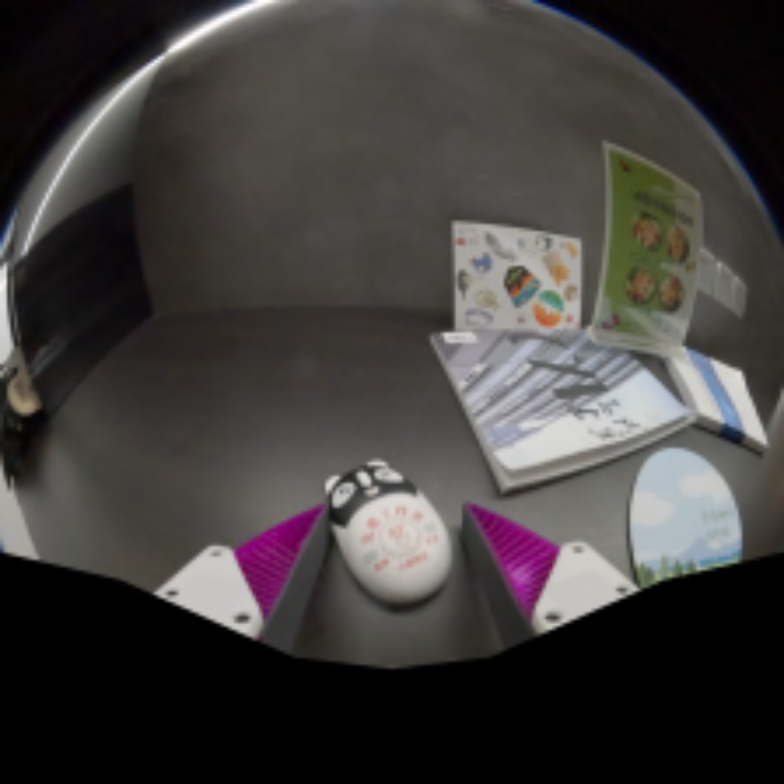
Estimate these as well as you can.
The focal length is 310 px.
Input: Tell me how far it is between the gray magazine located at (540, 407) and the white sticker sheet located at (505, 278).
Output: Approx. 207 mm
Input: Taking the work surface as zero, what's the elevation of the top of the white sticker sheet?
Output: Approx. 139 mm
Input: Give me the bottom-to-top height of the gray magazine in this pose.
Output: Approx. 27 mm
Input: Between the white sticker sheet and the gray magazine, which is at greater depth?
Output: The white sticker sheet
